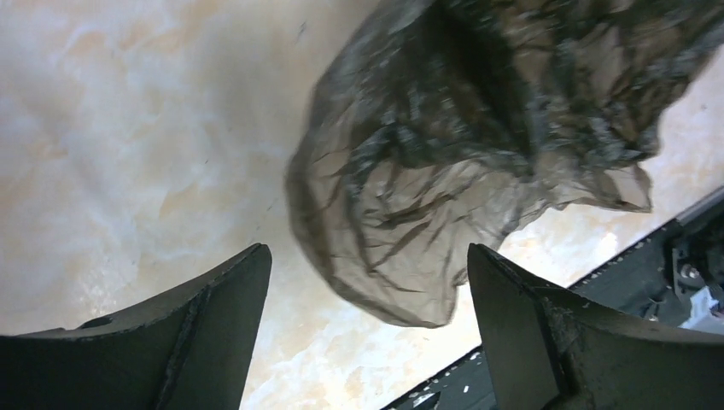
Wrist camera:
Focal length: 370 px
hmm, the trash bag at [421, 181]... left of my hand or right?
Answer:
right
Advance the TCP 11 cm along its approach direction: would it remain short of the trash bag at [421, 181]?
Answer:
nope
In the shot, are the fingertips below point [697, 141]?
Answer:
yep
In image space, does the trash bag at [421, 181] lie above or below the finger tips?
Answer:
above
